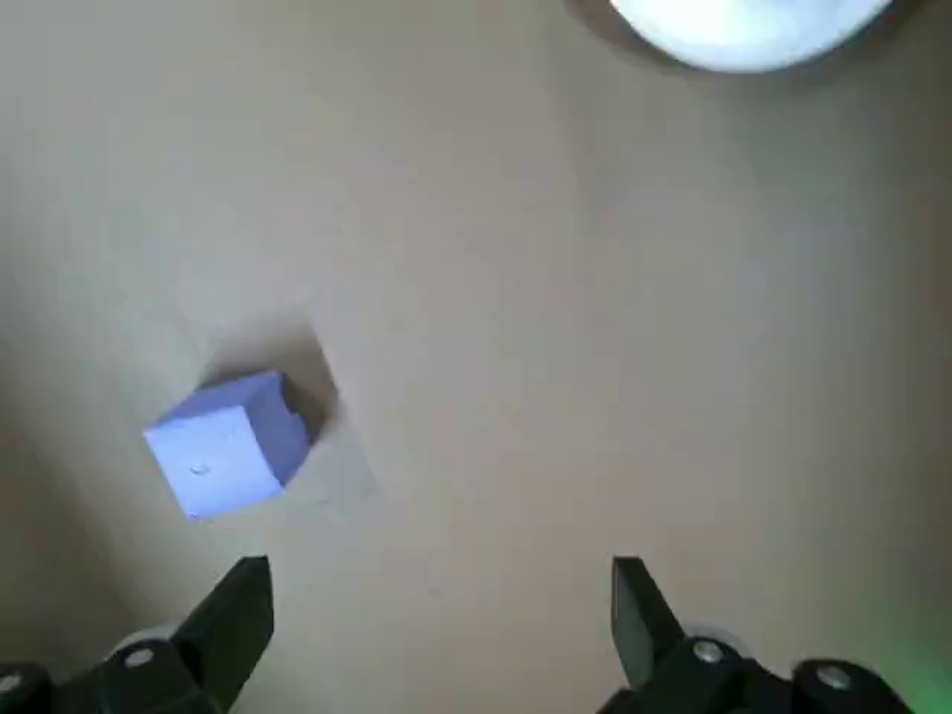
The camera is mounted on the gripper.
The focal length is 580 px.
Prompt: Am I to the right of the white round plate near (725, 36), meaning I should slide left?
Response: no

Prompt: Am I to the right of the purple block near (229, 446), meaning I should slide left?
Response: yes

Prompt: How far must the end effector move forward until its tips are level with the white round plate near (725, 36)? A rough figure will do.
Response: approx. 16cm

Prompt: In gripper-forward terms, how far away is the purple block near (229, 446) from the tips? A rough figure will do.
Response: approx. 15cm

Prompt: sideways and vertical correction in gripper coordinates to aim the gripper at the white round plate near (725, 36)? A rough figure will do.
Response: right: 14cm; up: 20cm

